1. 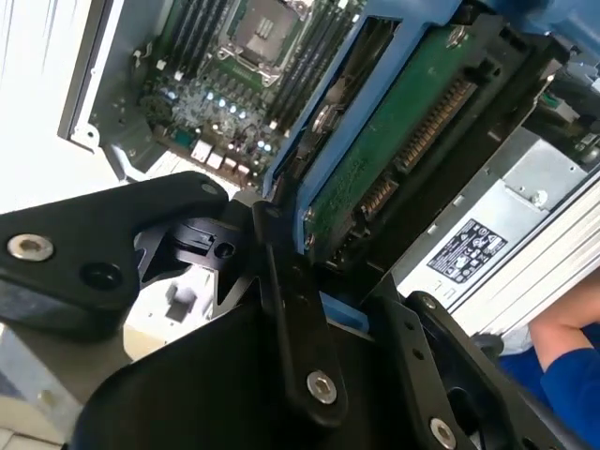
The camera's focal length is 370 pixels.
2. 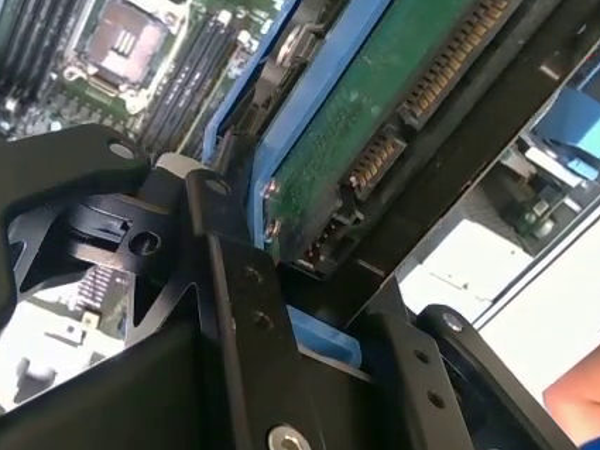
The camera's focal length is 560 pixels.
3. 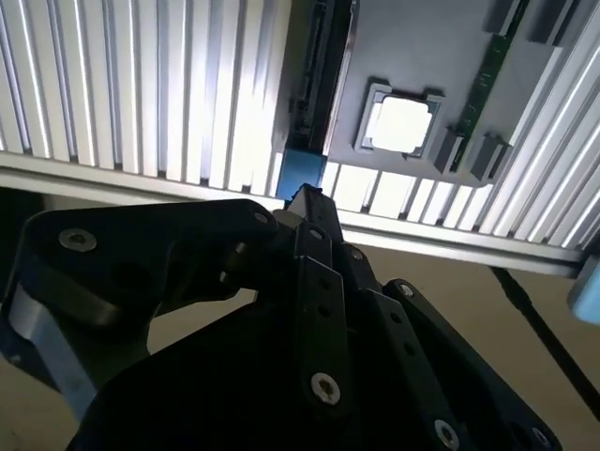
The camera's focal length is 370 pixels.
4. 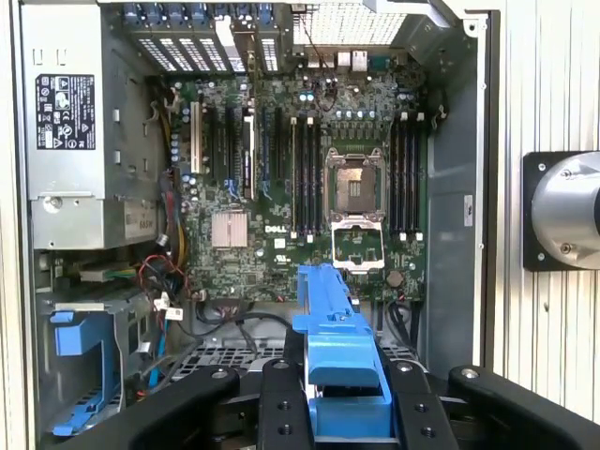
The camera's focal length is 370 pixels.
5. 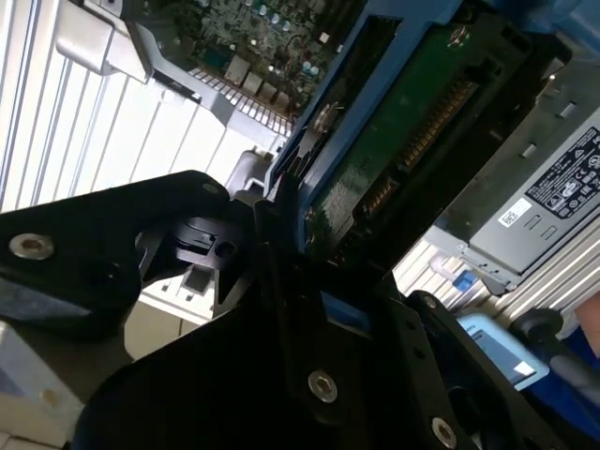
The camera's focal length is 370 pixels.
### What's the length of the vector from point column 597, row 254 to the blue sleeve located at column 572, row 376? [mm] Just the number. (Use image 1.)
306

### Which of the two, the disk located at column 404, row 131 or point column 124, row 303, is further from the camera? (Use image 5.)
disk located at column 404, row 131

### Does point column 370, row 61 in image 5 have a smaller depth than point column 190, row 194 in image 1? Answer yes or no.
no

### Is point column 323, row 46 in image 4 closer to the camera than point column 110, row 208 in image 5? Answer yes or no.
no

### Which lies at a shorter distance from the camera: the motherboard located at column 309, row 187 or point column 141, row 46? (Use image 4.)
point column 141, row 46

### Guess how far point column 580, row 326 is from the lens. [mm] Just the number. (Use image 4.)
517

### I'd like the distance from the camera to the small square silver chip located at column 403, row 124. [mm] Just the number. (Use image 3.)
306

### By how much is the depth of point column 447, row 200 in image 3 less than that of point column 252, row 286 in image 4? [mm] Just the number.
112

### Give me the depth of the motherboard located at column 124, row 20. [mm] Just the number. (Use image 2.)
424

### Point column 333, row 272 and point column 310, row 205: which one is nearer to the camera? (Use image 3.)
point column 333, row 272

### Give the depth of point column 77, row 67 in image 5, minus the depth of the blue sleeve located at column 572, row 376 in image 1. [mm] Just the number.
-318

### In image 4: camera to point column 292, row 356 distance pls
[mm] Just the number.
126

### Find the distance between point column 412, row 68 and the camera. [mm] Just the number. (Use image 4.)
466

